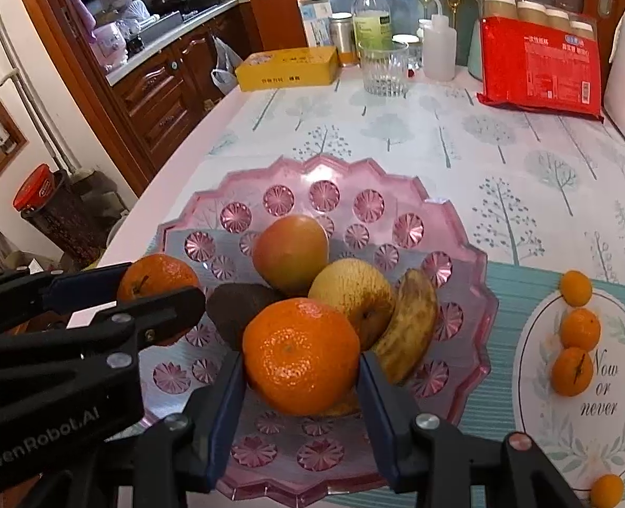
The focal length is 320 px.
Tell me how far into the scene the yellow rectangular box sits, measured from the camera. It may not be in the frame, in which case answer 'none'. The yellow rectangular box sits about 515 mm away.
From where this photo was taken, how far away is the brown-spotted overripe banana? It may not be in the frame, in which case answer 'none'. It's about 194 mm away.
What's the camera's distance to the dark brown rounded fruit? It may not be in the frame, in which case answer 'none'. Maybe 228 mm.
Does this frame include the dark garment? nope
